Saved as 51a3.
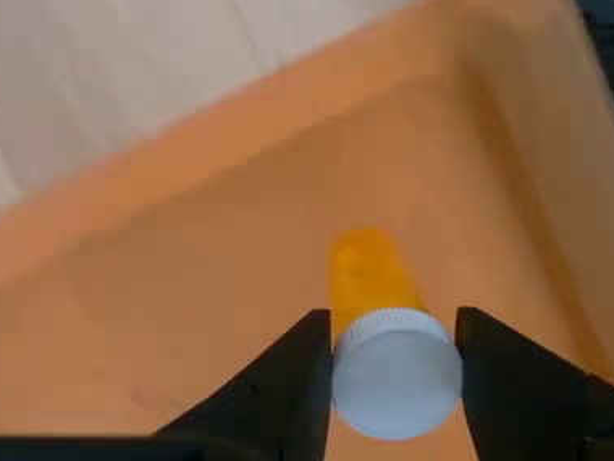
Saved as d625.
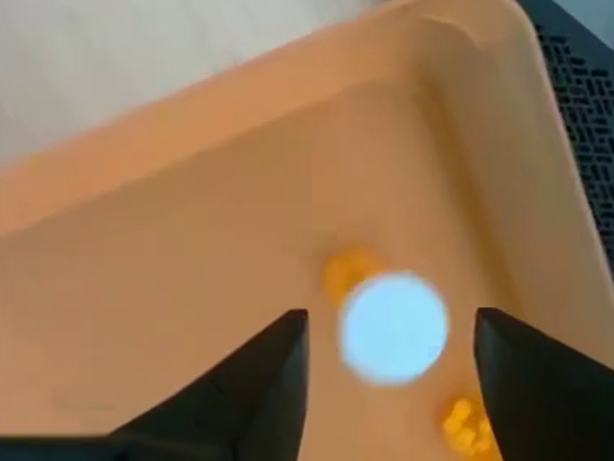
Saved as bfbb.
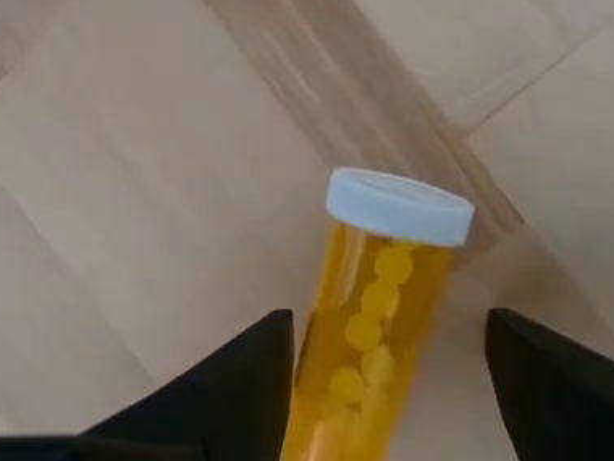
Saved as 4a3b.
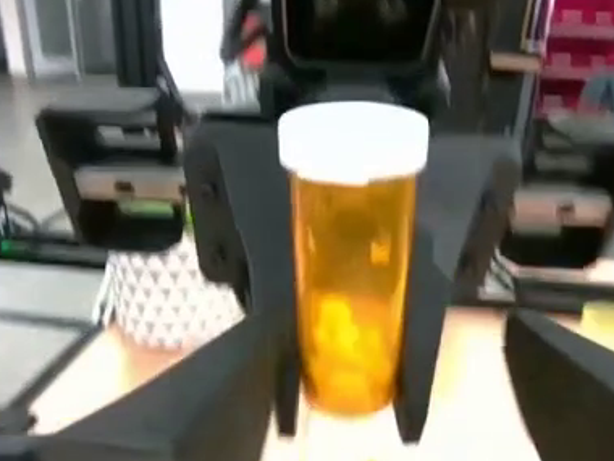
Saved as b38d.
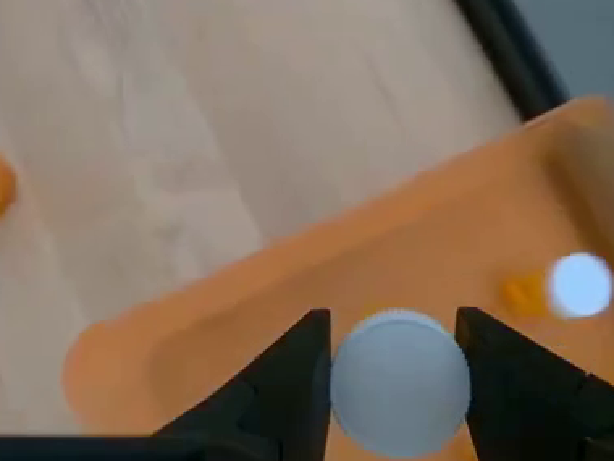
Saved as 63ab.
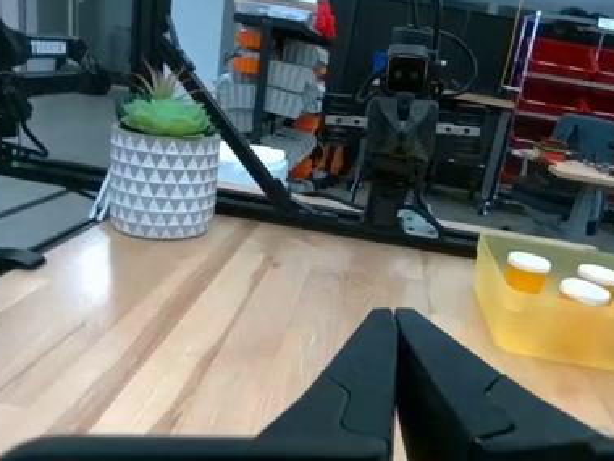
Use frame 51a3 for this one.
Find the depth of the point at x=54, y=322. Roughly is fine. Around 19 cm
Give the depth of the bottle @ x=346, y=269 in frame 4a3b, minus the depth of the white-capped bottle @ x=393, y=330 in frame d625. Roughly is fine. -3 cm
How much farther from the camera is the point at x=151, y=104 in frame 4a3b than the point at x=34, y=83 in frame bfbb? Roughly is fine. 3 cm
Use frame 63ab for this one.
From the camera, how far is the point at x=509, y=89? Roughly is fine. Around 407 cm
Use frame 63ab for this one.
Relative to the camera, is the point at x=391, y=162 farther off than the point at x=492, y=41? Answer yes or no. No
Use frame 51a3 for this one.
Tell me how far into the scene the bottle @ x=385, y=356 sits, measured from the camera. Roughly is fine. Around 10 cm
